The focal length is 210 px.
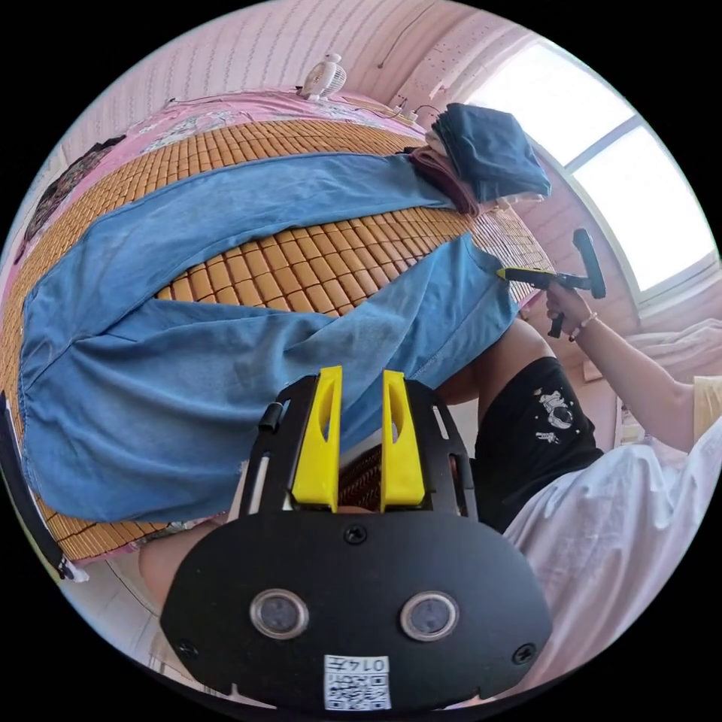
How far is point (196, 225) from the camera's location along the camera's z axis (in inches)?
9.26

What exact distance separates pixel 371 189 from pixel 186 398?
560mm

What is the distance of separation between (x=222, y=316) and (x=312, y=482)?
10.31 inches

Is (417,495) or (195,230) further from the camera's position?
(195,230)

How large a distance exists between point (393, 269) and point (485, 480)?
1.469 ft

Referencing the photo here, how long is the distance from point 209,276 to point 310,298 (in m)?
0.162

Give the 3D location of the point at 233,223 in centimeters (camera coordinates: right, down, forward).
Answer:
(-21.7, -24.2, 26.5)

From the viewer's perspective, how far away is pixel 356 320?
0.278 metres

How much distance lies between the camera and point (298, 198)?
33.4 centimetres

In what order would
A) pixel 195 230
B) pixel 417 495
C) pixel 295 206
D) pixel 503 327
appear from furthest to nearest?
pixel 503 327 > pixel 295 206 > pixel 195 230 > pixel 417 495

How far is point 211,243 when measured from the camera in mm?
248

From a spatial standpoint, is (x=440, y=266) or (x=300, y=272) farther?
(x=440, y=266)

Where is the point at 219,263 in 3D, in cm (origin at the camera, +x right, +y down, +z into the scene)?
(-22.0, -16.0, 25.6)

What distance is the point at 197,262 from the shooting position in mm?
239

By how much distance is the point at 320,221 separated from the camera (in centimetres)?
33.1

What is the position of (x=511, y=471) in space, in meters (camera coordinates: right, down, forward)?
(0.272, 0.190, 0.304)

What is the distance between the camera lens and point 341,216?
1.143 feet

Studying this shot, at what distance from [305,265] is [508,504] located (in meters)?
0.495

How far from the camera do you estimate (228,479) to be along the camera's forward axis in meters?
0.190

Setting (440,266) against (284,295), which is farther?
(440,266)

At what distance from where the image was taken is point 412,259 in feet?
1.297

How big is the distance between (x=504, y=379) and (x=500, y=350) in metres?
0.079

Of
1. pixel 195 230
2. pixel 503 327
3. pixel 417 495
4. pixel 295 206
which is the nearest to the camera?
pixel 417 495
